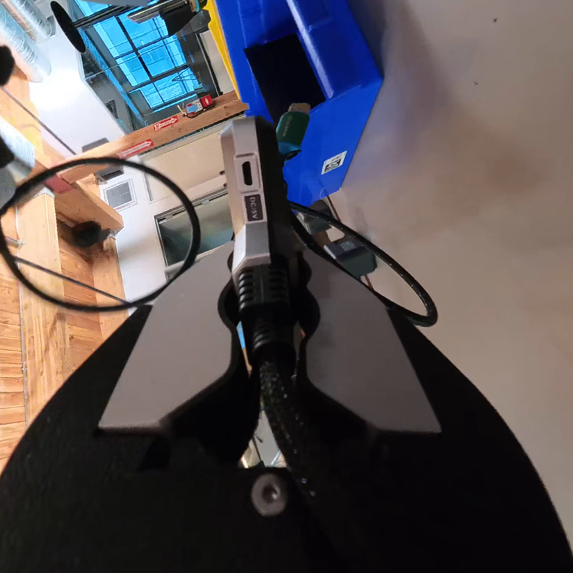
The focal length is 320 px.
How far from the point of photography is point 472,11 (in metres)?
0.167

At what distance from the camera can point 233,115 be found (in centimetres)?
374.2

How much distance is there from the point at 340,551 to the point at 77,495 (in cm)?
4.2

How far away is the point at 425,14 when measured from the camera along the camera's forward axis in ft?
0.651

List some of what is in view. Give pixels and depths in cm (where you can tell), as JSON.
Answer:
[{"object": "pale table", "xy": [502, 183], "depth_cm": 19.5}, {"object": "silver adapter box", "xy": [249, 191], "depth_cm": 9.9}, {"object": "blue bin", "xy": [298, 20], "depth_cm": 26.5}, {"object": "black braided cable", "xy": [281, 400]}, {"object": "grey connector", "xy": [353, 253], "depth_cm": 48.8}]

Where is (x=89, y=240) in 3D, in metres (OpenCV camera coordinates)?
(-2.807, -0.660, 4.285)

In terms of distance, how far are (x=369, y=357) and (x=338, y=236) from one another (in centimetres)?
63.1

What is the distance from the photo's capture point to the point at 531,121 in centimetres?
16.1

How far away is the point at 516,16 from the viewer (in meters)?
0.147

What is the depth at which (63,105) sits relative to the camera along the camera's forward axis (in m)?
4.030

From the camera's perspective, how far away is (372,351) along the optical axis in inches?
3.22

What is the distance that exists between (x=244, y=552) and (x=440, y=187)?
273 millimetres

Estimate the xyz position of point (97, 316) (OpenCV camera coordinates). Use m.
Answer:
(-2.648, 0.407, 4.267)

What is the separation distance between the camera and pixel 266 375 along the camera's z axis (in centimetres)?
7.5

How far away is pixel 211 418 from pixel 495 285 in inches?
9.43
